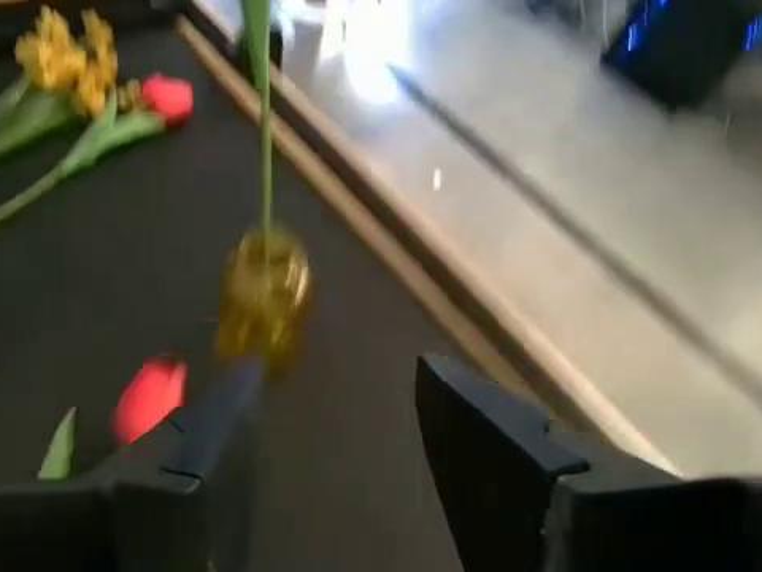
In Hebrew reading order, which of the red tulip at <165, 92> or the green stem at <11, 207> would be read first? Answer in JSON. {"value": "the red tulip"}
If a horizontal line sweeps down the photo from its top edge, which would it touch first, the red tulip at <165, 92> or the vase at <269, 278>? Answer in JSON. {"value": "the red tulip"}
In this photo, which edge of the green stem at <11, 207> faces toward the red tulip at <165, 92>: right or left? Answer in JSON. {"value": "right"}
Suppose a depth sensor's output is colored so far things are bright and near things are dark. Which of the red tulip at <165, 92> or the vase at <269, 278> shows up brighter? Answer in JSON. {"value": "the red tulip"}
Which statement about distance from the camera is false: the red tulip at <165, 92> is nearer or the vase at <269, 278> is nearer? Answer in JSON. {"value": "the red tulip is nearer"}
